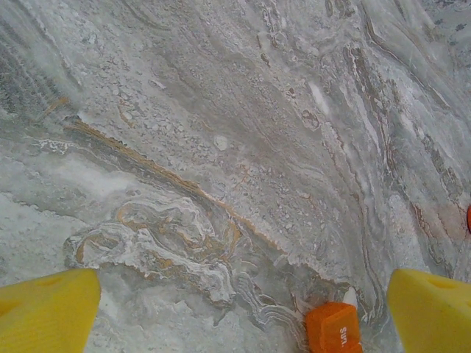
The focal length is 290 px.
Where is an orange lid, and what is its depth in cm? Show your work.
Location: (332, 331)
Edges: (305, 327), (358, 327)
Span in pixels = 358 - 305 = 53 px
Real span ≈ 4.1 cm
Distance = focal length × real span / span in pixels = 290 × 4.1 / 53 = 22.4 cm
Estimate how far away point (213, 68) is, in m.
0.20
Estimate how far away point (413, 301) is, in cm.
8.0
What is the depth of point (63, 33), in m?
0.15
